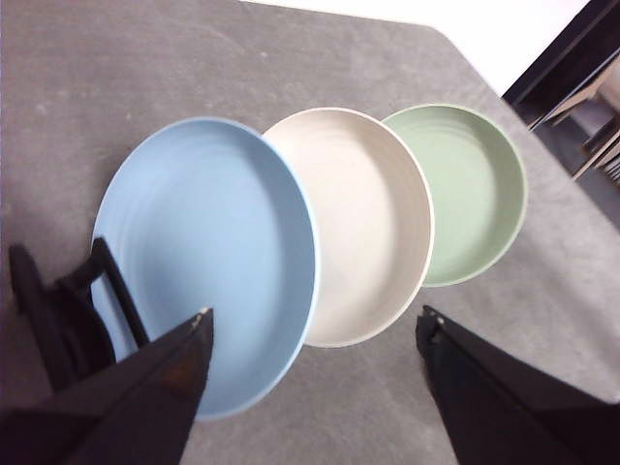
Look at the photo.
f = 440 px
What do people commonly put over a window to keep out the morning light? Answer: Curtains or blinds
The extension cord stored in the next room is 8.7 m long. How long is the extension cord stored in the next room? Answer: The extension cord is 8.7 m long.
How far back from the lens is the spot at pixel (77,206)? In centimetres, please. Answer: 40.5
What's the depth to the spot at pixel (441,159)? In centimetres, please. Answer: 49.7
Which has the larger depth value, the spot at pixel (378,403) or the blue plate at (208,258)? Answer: spot at pixel (378,403)
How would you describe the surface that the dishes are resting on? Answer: It is a dull grey surface with a mottled, uneven look.
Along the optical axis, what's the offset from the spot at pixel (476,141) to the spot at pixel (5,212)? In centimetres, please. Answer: -10.9
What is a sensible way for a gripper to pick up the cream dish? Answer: Pinch it gently by the rim
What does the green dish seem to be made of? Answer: Plastic, by the look of it
